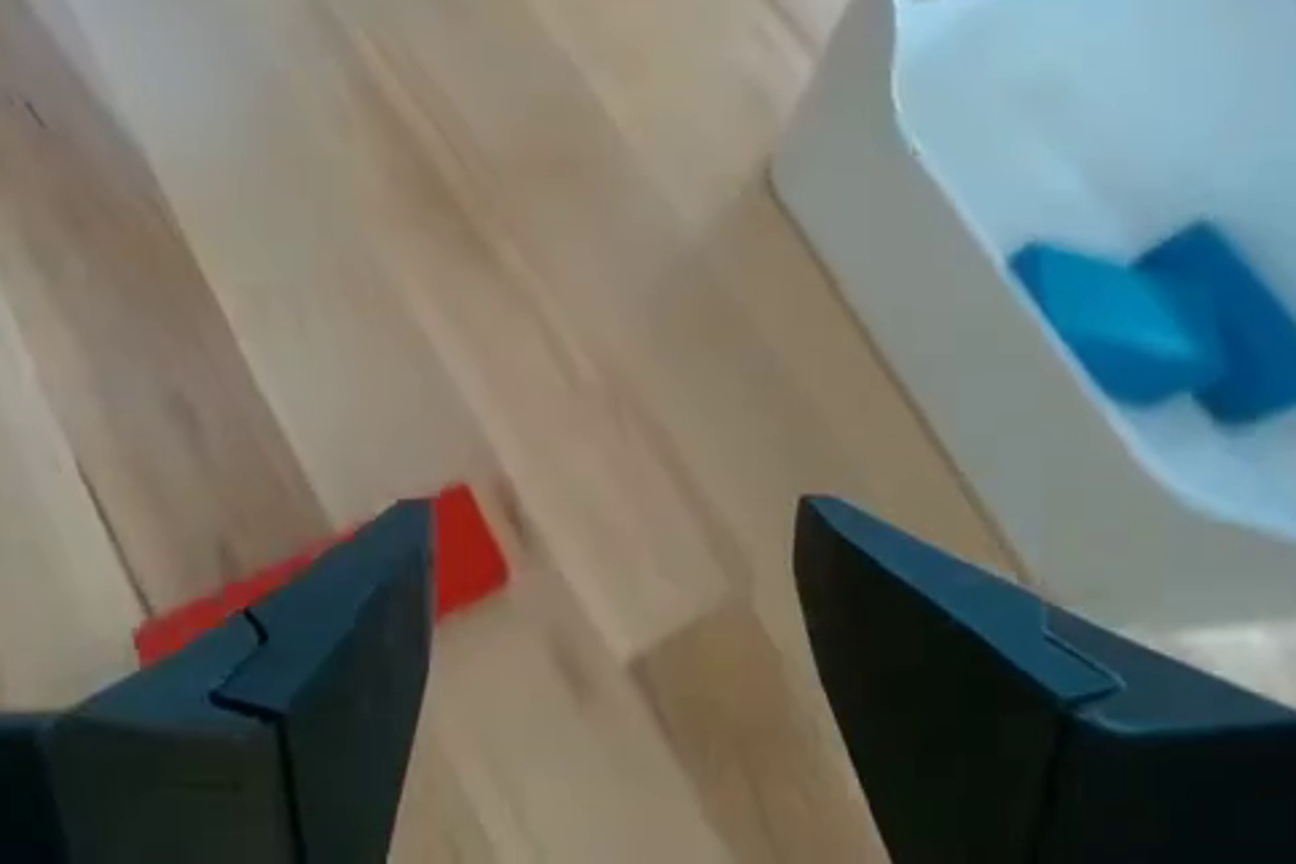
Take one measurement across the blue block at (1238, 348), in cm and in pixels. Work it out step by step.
Physical span ≈ 6.5 cm
Opposite edges: (1159, 246), (1286, 409)
Apparent span = sqrt((1286 - 1159)^2 + (409 - 246)^2) = 207 px
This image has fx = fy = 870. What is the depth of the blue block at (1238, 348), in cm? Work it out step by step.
Depth = focal length * physical span / apparent span = 870 * 6.5 / 207 = 27.3 cm
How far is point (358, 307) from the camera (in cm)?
23.2
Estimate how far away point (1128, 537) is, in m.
0.224
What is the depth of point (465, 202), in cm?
25.4
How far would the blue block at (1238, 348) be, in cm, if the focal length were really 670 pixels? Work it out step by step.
Depth = focal length * physical span / apparent span = 670 * 6.5 / 207 = 21.0 cm
